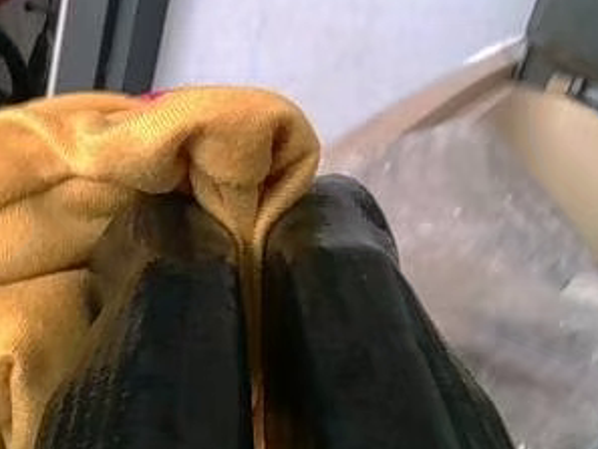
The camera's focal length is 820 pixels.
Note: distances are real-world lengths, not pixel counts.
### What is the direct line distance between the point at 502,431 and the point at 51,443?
Approximately 0.035 m.

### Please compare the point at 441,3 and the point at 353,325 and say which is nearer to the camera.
The point at 353,325.

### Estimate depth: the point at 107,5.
Approximately 0.733 m.

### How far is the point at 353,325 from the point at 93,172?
Approximately 0.035 m.

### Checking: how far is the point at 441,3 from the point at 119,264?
Approximately 0.624 m.

